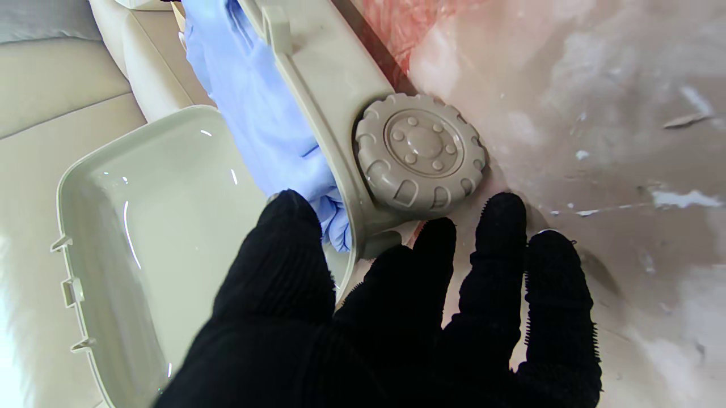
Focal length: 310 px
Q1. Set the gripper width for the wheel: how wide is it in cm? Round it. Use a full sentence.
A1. Side to side, the width of the wheel is about 6 centimeters.

